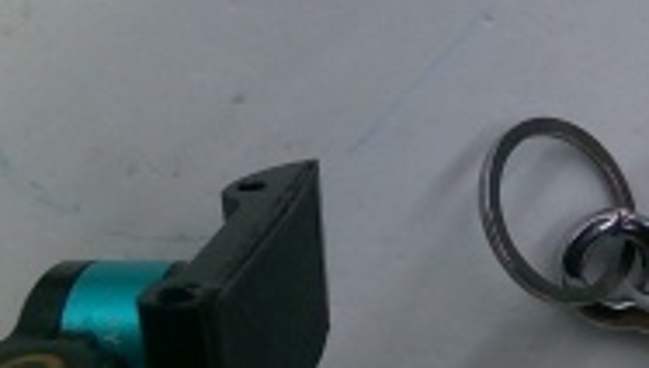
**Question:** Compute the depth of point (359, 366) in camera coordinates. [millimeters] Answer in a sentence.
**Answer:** From where the picture was taken, point (359, 366) is about 121 mm away.

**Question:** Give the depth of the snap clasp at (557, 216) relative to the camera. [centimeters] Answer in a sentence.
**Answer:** The snap clasp at (557, 216) appears at a camera distance of 12.1 cm.

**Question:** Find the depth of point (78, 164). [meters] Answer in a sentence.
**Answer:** Relative to the camera, point (78, 164) sits at a depth of 0.130 m.

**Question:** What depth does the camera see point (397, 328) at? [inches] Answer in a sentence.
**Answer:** The estimated depth of point (397, 328) from the camera is 4.8 in.

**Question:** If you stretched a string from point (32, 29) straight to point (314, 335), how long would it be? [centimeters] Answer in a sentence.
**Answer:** The distance from point (32, 29) to point (314, 335) is 7.3 cm.

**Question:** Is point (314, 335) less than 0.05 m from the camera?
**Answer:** no

